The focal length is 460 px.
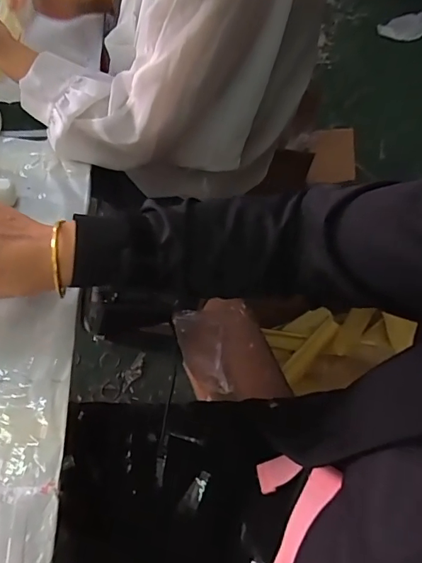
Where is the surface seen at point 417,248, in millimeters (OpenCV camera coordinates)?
(116, -21, 316)

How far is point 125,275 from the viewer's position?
14.29 inches

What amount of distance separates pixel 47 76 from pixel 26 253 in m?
0.26

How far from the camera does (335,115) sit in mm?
1893

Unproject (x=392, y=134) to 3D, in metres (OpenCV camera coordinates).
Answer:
(0.599, -0.525, 1.817)

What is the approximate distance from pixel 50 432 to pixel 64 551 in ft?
0.62

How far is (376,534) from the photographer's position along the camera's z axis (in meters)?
0.26

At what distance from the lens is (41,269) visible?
34.9 centimetres

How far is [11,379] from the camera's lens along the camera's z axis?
37.0 centimetres

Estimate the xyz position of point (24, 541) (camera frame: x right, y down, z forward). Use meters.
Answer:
(-0.133, 0.181, 0.310)

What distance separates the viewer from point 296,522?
0.37m

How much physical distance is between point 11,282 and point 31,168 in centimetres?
21.2

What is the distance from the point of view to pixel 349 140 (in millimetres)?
1377

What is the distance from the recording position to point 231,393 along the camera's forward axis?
0.88 meters

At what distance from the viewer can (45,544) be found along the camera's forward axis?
0.31 meters

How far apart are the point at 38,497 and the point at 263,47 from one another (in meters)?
0.48

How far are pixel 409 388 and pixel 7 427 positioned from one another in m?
0.28
